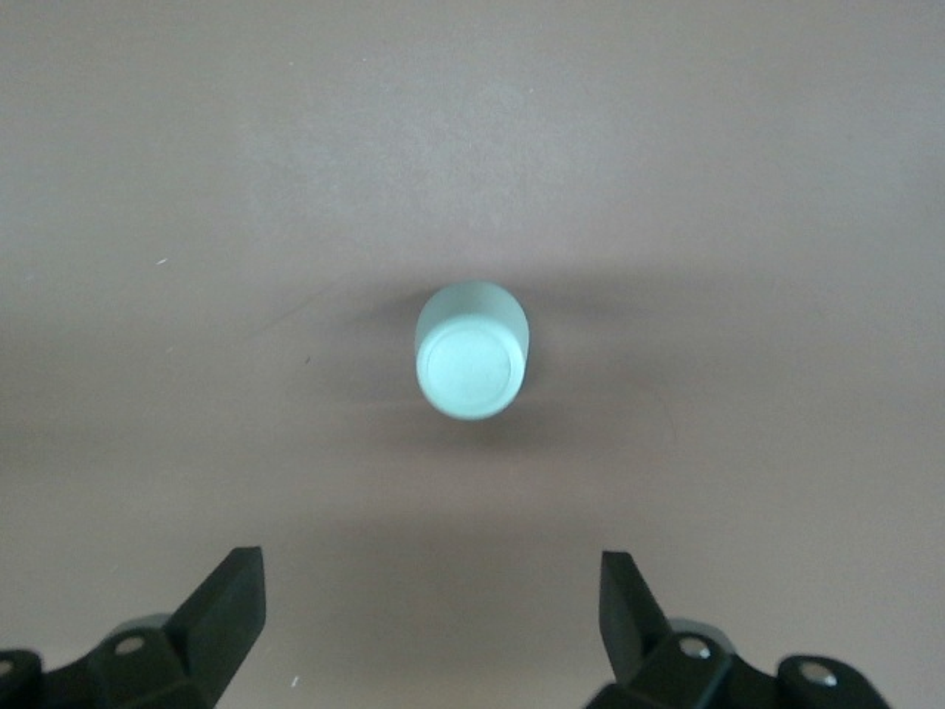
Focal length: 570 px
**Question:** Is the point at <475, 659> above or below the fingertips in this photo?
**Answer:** Below

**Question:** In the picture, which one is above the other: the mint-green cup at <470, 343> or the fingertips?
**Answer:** The mint-green cup at <470, 343>

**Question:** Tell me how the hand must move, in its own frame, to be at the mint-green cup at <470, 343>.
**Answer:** Right: 0.9 centimetres; up: 5.1 centimetres; forward: 14.2 centimetres

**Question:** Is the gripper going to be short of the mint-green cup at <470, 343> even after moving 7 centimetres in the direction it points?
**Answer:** Yes

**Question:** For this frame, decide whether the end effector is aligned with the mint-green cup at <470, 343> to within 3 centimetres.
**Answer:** No

